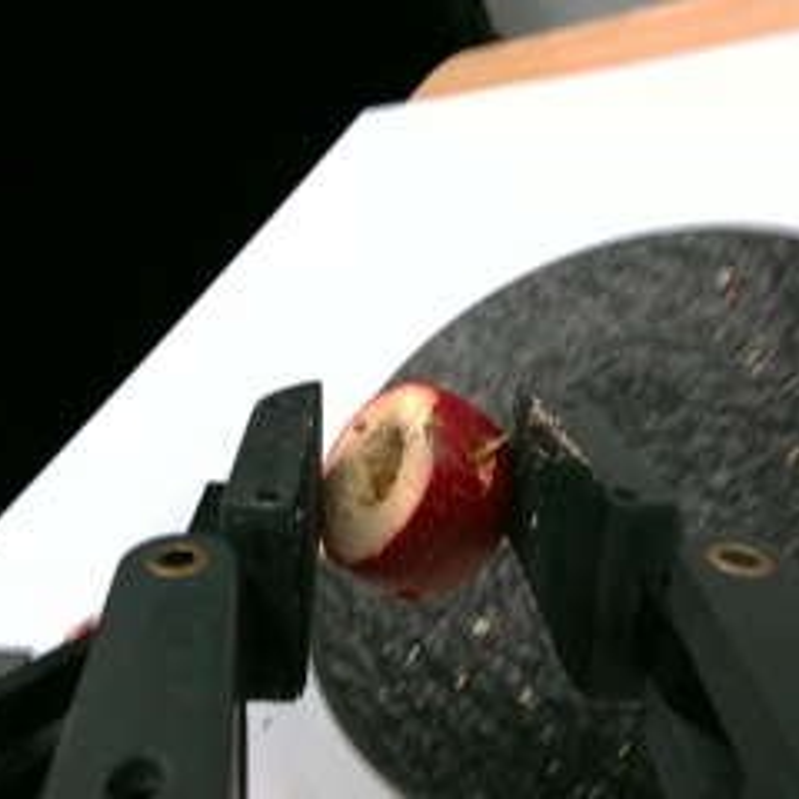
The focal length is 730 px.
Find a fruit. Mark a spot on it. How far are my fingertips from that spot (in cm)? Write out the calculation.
Where the fingertips would meet: pixel (422, 441), depth ≈ 11.2 cm
Fruit: pixel (417, 471), depth ≈ 8.7 cm
Forward = object depth − fingertip depth = 8.7 − 11.2 = -2.5 cm
Right of the fingertips ≈ -0.2 cm
Down from the fingertips ≈ 0.2 cm
Distance = √(forward² + right² + down²) = √((-2.5)² + (-0.2)² + 0.2²) = 2.5 cm
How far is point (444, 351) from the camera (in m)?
0.301
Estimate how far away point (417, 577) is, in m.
0.090
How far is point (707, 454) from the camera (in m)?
0.212
